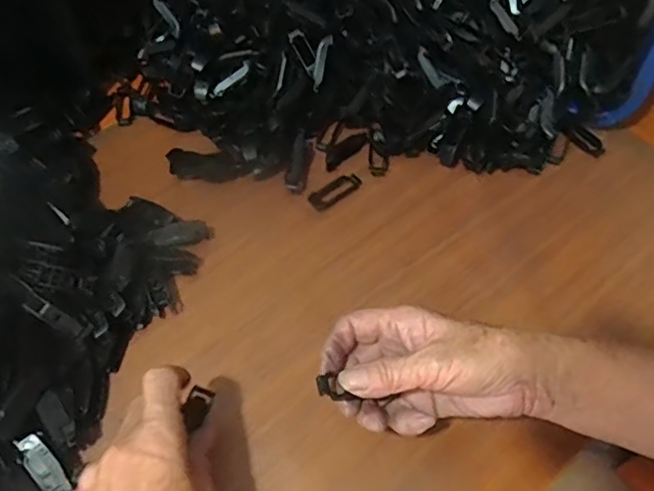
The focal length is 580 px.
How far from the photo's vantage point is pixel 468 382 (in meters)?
0.333

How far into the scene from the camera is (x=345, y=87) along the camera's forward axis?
57.0 cm

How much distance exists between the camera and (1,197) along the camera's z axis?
44.8 centimetres

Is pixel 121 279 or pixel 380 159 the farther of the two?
pixel 380 159

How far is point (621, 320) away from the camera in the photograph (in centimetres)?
48.0

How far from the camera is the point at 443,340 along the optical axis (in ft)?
1.116

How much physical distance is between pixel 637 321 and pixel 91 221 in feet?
1.522

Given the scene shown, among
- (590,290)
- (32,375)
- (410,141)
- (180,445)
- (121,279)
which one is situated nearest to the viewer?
(180,445)

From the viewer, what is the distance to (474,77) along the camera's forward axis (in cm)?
57.4

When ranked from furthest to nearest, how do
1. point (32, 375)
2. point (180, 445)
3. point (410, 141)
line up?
1. point (410, 141)
2. point (32, 375)
3. point (180, 445)

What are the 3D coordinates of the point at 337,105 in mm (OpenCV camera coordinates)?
(10, -139, 575)

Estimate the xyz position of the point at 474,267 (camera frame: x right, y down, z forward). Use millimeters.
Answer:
(128, 19, 500)

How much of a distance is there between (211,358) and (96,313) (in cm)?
9.0

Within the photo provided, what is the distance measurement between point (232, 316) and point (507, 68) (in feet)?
1.171

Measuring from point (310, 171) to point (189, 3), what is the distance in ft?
0.899

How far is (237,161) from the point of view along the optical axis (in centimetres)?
53.4

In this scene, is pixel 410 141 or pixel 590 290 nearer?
pixel 590 290

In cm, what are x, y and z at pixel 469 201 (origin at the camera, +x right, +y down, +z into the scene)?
(13.2, -4.1, 53.5)

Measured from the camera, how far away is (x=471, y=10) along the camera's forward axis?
1.977 feet

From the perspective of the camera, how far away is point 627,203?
0.539 metres

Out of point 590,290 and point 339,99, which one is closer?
point 590,290

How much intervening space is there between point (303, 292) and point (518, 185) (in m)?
0.234

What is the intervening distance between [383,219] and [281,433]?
0.210 meters
